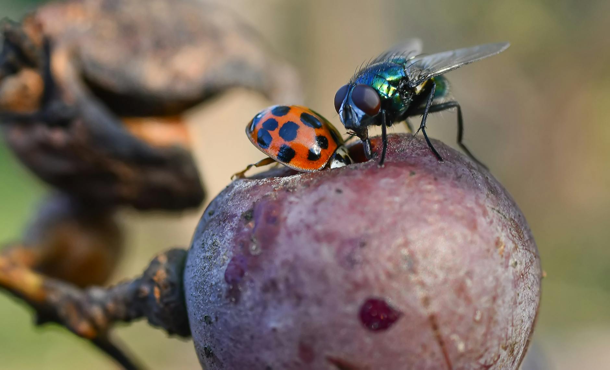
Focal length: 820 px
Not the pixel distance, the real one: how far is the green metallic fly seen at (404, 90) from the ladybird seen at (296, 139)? ~0.3in.
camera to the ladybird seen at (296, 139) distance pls ~1.8in.
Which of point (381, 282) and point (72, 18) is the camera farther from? Point (72, 18).
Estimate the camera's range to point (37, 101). ~2.4in.
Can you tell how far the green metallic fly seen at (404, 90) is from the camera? ~1.9in.
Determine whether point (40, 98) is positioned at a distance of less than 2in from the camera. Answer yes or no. No.
